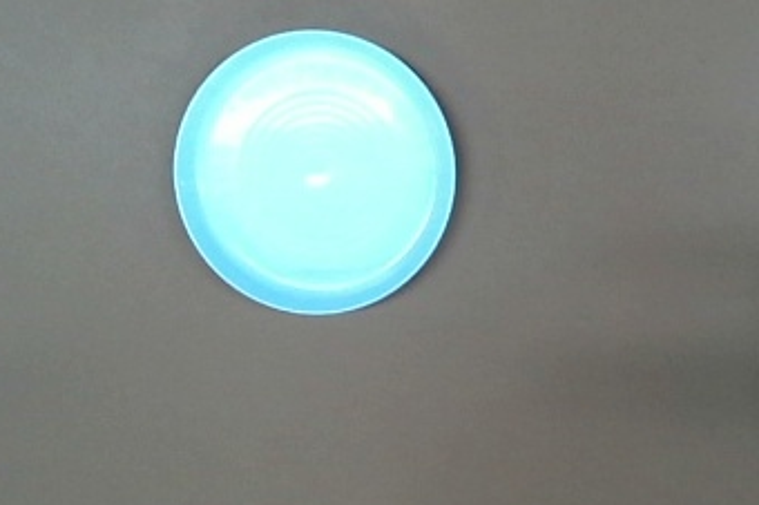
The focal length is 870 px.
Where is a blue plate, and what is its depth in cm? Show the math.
Location: (318, 168)
Edge pixels: (214, 71), (416, 273)
Apparent span = √((416 − 214)² + (273 − 71)²) = 286 px
True span ≈ 18.6 cm
Depth = focal length × true span / apparent span = 870 × 18.6 / 286 = 56.6 cm
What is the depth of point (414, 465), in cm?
60.5
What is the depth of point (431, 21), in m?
0.571
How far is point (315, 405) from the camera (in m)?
0.601
